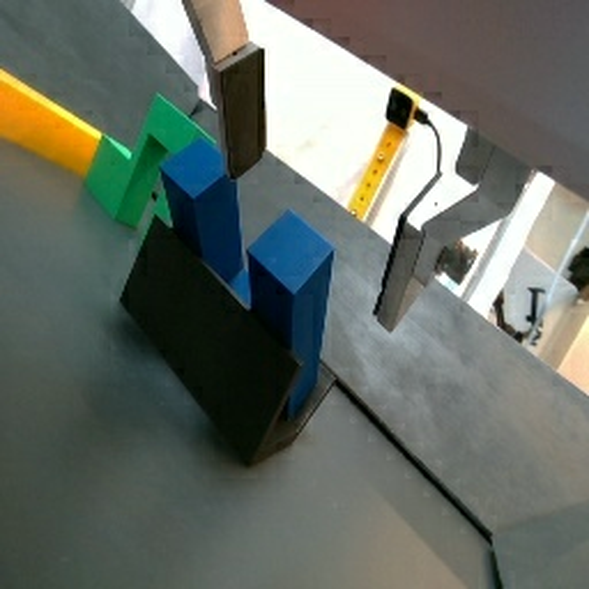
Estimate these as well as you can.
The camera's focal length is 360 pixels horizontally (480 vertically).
- Give an estimate of the distance between the spot at pixel column 228, row 431 and the spot at pixel column 288, row 389. (in centimetres)
- About 3.7 centimeters.
- Looking at this photo, what's the depth of the spot at pixel column 228, row 431 in centimetres?
- About 18.9 centimeters.
- Which of the spot at pixel column 222, row 118 and the spot at pixel column 399, row 424 is the camera farther from?
- The spot at pixel column 399, row 424.
- Is it more than 10 centimeters from the camera to the spot at pixel column 226, row 323? Yes or no?
- Yes.
